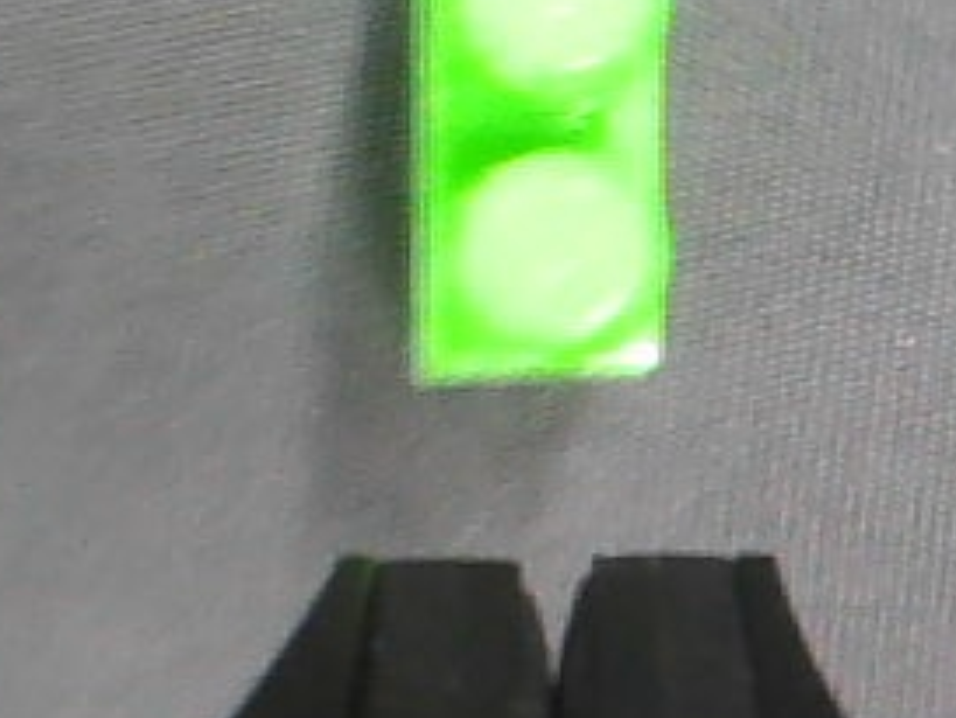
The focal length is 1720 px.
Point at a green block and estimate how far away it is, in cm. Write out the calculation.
Location: (548, 138)
Opposite edges: (411, 136), (667, 136)
Apparent size = 667 − 411 = 256 px
Actual size ≈ 3.4 cm
Depth = focal length × actual size ÷ apparent size = 1720 × 3.4 ÷ 256 = 22.8 cm
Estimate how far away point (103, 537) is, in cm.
25.7
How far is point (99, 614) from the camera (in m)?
0.26
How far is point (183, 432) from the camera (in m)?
0.26
